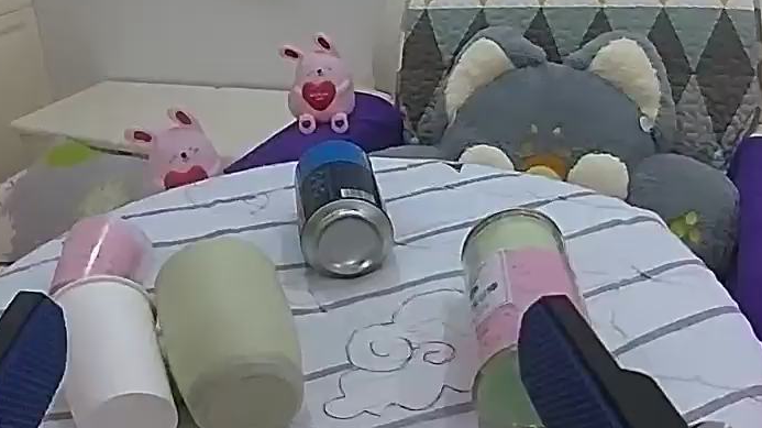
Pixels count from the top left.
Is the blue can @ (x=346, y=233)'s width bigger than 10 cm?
no

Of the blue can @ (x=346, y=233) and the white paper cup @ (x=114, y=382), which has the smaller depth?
the white paper cup

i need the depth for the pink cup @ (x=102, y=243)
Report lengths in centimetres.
about 45.1 cm

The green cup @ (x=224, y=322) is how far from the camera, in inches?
about 13.3 in

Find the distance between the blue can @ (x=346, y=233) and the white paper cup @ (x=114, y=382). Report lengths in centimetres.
about 20.1 cm

